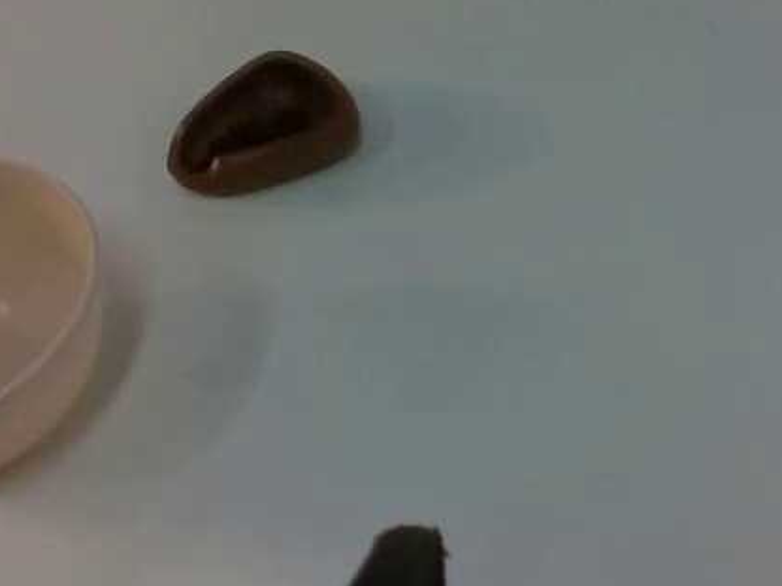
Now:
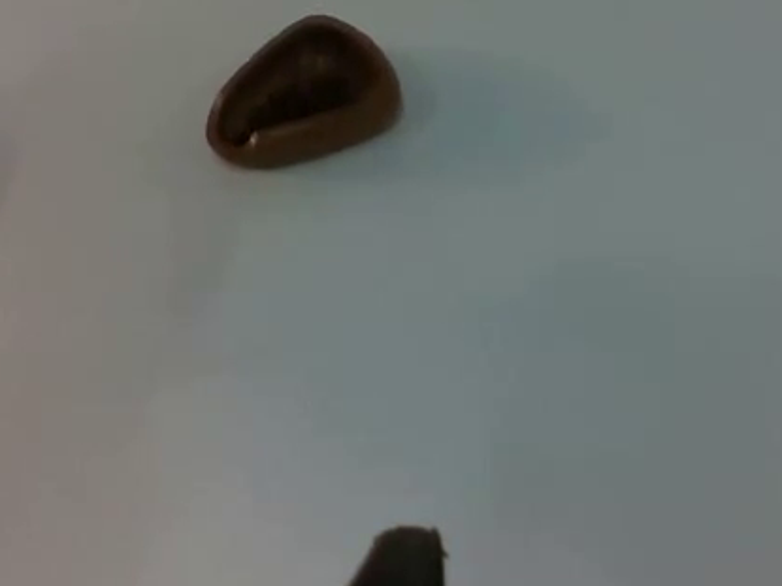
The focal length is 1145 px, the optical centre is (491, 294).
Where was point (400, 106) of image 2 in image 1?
[360, 133]
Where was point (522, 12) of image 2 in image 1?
[477, 46]
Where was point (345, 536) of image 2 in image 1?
[315, 537]
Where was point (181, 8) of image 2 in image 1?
[144, 53]
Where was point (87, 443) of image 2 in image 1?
[51, 460]
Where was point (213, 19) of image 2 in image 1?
[175, 62]
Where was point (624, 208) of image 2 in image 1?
[582, 218]
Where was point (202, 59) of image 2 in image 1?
[164, 98]
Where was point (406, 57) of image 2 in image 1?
[364, 90]
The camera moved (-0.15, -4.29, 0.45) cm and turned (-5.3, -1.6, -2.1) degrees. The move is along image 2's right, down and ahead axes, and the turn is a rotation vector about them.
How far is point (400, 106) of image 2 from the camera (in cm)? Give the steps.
In image 1: (360, 133)
Lens distortion: small
Without the rotation = (360, 133) rotated by (5.3, 1.6, 2.1) degrees = (398, 20)
Parallax in y = 20 - 106 = -86 px
Pixels from centre = 20 - 294 = -274 px
Depth = (focal length · move down - pixels from centre · move ahead) / parallax = (1145 · (-4.29) - (-274) · 0.45) / (-86) = (-4912.05 - (-123.3)) / (-86) = -4788.75 / (-86) = 55.7 cm
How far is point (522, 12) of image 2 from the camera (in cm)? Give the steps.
In image 1: (477, 46)
Lens distortion: small
Without the rotation = (477, 46) rotated by (5.3, 1.6, 2.1) degrees = (520, -67)
Parallax in y = -67 - 12 = -79 px
Pixels from centre = -67 - 294 = -361 px
Depth = (focal length · move down - pixels from centre · move ahead) / parallax = (1145 · (-4.29) - (-361) · 0.45) / (-79) = (-4912.05 - (-162.45)) / (-79) = -4749.6 / (-79) = 60.1 cm
